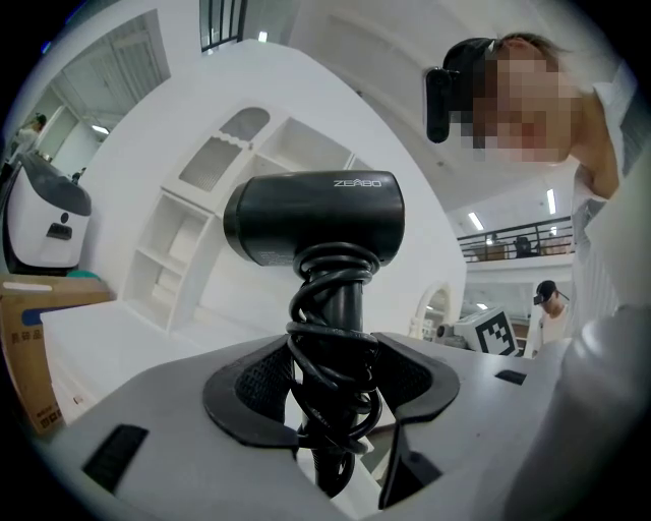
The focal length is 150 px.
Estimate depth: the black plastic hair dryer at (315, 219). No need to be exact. Approximately 10 cm
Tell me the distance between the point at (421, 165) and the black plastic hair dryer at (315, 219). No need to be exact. Approximately 498 cm
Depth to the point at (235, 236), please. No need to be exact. Approximately 11 cm
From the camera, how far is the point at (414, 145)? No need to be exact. Approximately 321 cm
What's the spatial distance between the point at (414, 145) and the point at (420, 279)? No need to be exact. Approximately 408 cm
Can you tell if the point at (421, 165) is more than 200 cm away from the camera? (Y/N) Y
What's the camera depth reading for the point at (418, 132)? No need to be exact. Approximately 300 cm
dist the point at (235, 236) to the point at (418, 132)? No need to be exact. Approximately 502 cm
